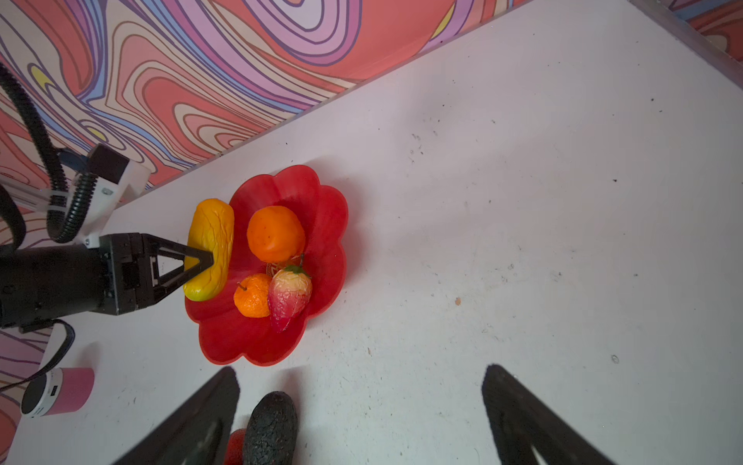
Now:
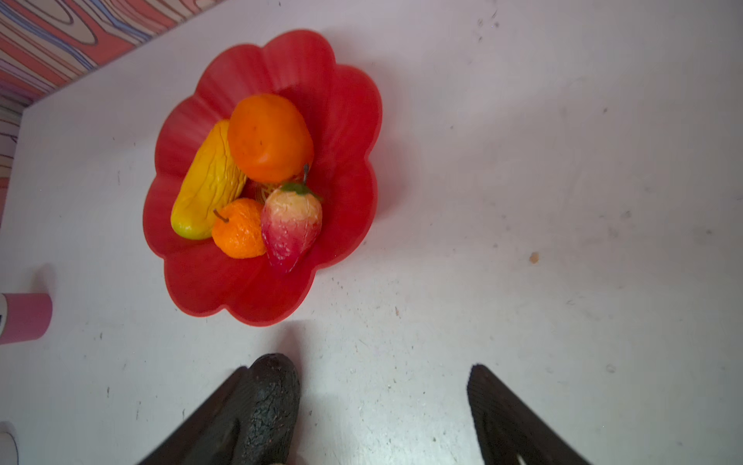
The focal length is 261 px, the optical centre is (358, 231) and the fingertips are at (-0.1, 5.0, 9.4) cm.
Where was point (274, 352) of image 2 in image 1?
[278, 390]
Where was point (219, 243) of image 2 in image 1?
[238, 306]
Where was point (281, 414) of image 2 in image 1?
[281, 437]
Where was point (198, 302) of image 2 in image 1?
[223, 353]
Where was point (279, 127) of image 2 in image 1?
[281, 226]
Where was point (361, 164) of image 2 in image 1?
[336, 246]
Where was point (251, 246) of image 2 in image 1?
[259, 310]
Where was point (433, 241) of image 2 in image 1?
[391, 295]
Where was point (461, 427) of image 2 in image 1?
[420, 440]
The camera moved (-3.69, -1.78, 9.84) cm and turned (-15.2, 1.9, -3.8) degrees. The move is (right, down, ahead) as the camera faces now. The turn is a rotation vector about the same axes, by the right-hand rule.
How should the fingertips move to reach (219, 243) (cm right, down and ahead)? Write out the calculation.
Same point in image 1: (238, 306)
Lens distortion: small, but non-square pixels can throw off triangulation
Depth ≈ 24.3 cm
Right of the camera = (x − centre x) × depth ÷ focal length = (219 − 358) × 24.3 ÷ 261 = -12.9 cm
Down from the camera = (y − centre y) × depth ÷ focal length = (243 − 231) × 24.3 ÷ 261 = 1.1 cm
Offset = (right, down, depth) − fingertips = (-12.9, 1.1, 24.3) − (-0.1, 5.0, 9.4) = (-12.8, -3.9, 14.9) cm
Between the fingers? no
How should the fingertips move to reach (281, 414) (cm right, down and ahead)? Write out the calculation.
Same point in image 1: (281, 437)
Lens distortion: small
With the camera's turn undone = (281, 437) rotated by (15.2, -1.9, 3.8) degrees = (274, 339)
Parallax in y = 339 − 414 = -75 px
Pixels from centre = 339 − 231 = 108 px
Depth = (focal length × move down − pixels from centre × move ahead) ÷ parallax = (261 × (-1.78) − 108 × 9.84) ÷ (-75) = (-464.58 − 1062.72) ÷ (-75) = -1527.3 ÷ (-75) = 20.4 cm
Right of the camera ≈ -6.0 cm
Down from the camera ≈ 13.4 cm
Offset = (right, down, depth) − fingertips = (-6.0, 13.4, 20.4) − (-0.1, 5.0, 9.4) = (-5.9, 8.4, 11.0) cm
Between the fingers? no
